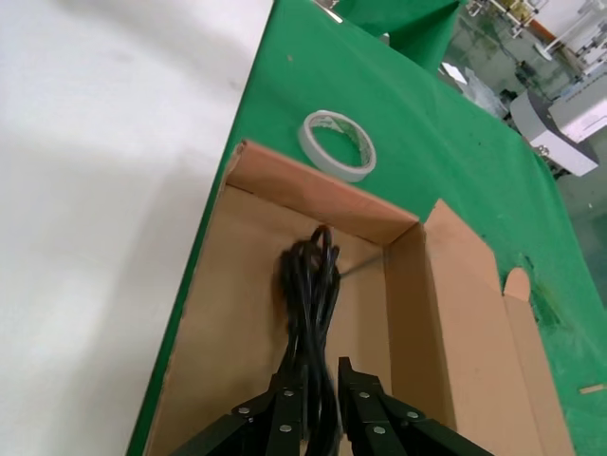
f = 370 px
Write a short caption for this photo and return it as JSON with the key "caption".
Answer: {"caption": "A robot gripper holding a coiled black cable in an open cardboard box"}
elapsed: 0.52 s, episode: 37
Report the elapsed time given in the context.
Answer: 0.52 s
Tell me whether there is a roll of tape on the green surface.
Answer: Yes, there is.
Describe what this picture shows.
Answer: A black gripper holds a bundled black cable over an open cardboard box on a green-covered surface, with a roll of tape nearby.
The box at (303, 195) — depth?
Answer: 32.1 centimetres.
